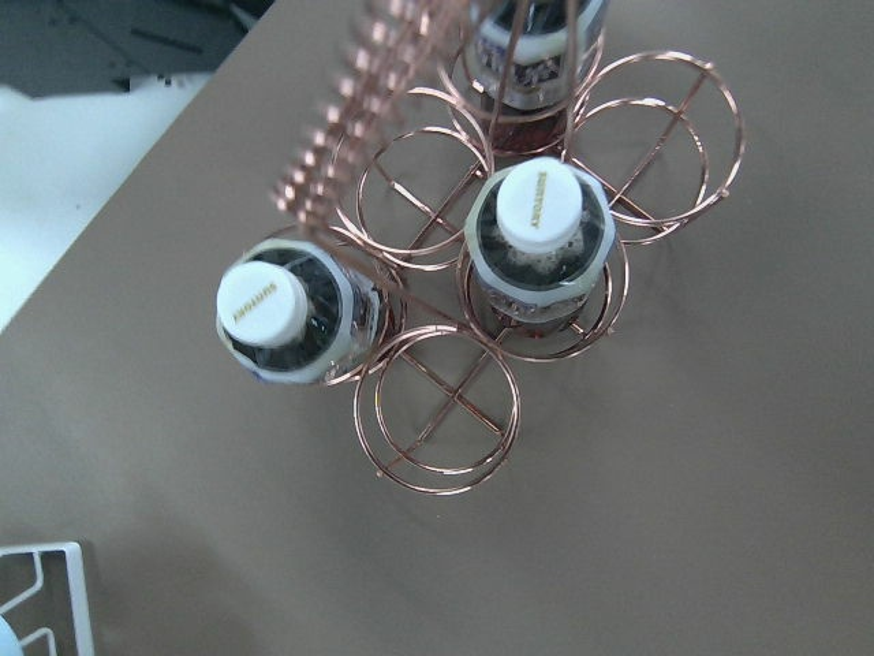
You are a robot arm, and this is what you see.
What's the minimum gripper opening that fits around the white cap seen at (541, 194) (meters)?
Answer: 0.031 meters.
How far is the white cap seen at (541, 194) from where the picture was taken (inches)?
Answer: 9.3 inches.
